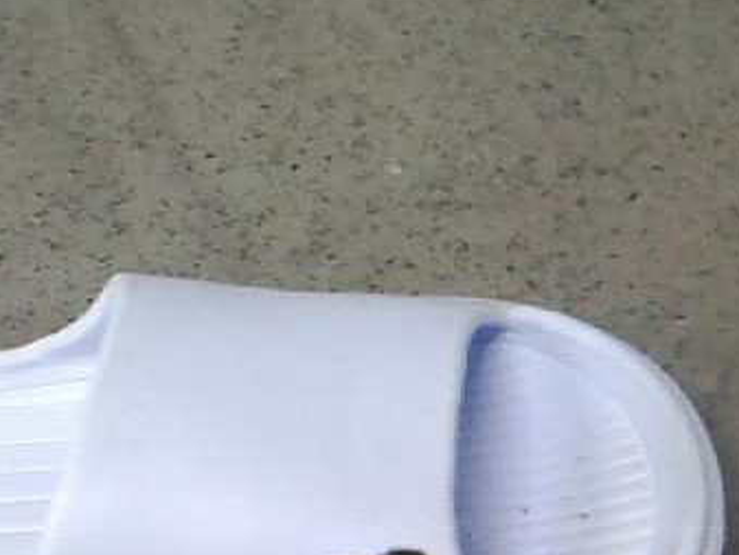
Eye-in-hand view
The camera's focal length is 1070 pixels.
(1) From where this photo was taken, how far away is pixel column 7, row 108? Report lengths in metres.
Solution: 0.390
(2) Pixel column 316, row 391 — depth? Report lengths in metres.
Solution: 0.213
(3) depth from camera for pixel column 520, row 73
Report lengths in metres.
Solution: 0.328
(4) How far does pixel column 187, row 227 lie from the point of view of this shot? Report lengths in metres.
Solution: 0.326
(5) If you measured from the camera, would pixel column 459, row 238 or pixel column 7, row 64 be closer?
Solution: pixel column 459, row 238
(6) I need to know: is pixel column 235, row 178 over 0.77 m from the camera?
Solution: No.
